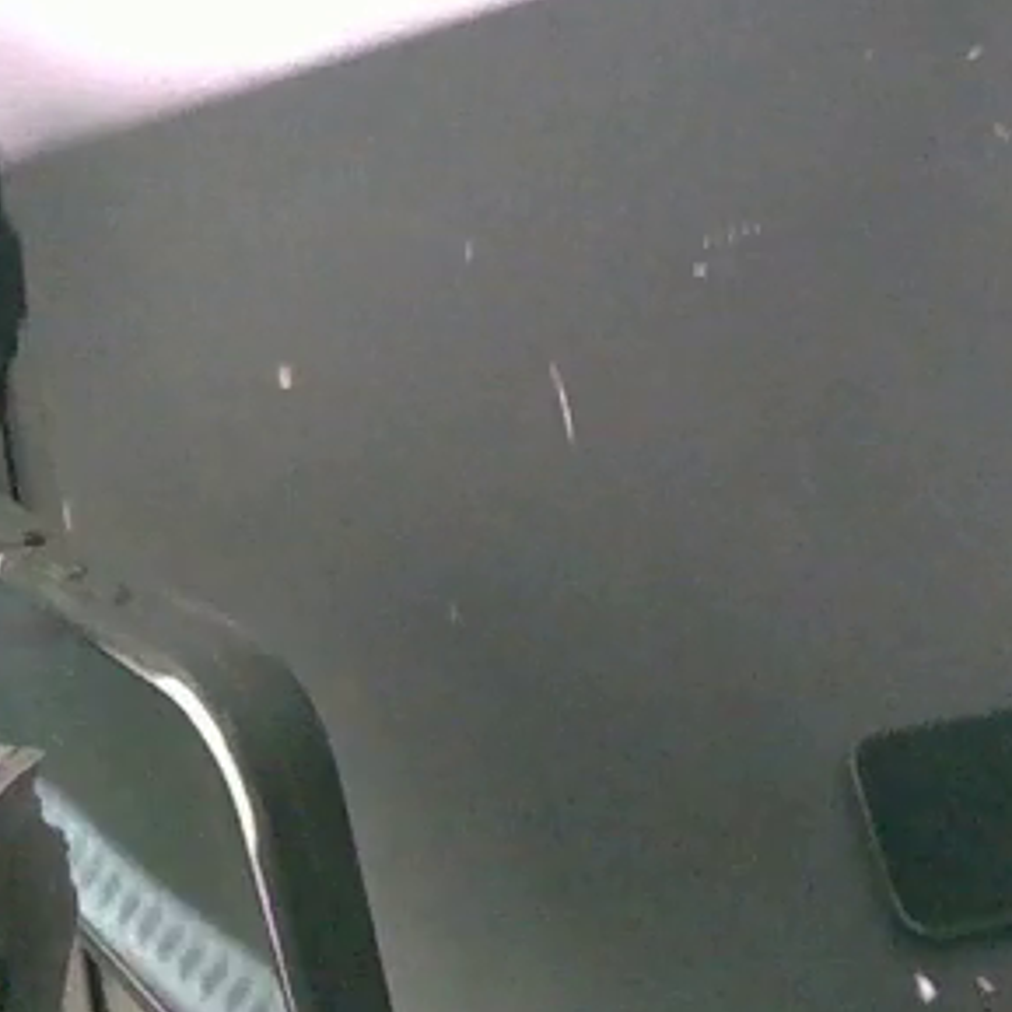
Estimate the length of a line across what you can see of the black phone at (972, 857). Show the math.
Actual size ~ 7.0 cm
Endpoints: (949, 723), (986, 933)
Size in the image = sqrt((986 - 949)**2 + (933 - 723)**2) = 213 px
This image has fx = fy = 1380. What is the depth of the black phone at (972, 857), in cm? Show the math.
Distance = focal length * actual size / size in the image = 1380 * 7.0 / 213 = 45.4 cm
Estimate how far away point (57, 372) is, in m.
0.66
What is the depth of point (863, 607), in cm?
51.1
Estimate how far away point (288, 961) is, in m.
0.15
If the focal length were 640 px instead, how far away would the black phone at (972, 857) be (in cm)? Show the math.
Distance = focal length * actual size / size in the image = 640 * 7.0 / 213 = 21.0 cm
